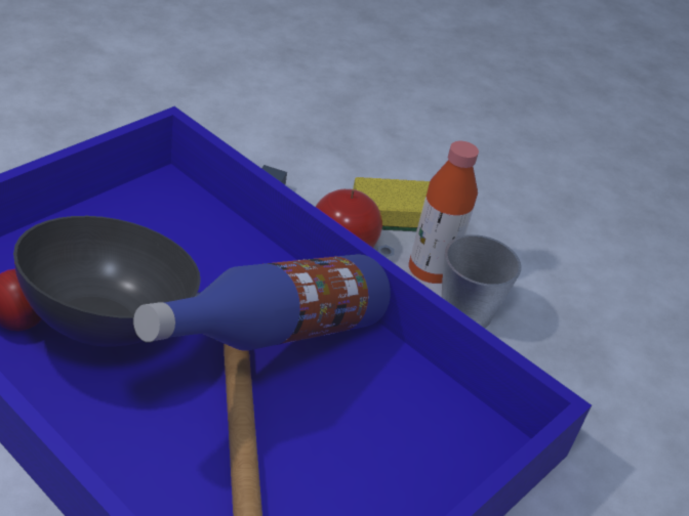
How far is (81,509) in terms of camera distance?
770mm

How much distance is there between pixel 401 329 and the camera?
101.6 cm

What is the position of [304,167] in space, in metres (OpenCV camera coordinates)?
(-0.052, -0.116, 1.237)

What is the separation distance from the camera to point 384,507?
86.1cm

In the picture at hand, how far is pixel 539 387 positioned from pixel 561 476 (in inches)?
3.50

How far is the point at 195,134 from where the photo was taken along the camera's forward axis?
113.4cm

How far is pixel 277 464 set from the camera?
0.878 m

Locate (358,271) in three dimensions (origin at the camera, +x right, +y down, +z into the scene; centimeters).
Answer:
(1.4, 1.4, 96.0)

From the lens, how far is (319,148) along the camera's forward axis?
50.13 inches

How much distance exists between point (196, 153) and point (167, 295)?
24.5 centimetres

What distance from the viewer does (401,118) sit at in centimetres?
136.0

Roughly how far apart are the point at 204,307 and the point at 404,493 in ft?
0.826

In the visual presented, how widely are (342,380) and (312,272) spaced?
12.8 centimetres

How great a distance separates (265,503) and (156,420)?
13.2 centimetres

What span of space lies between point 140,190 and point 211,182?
85mm

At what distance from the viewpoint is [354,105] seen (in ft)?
4.483

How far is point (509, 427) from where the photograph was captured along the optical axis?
95.4cm

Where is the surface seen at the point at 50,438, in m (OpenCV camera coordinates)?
(-0.237, 0.146, 0.773)
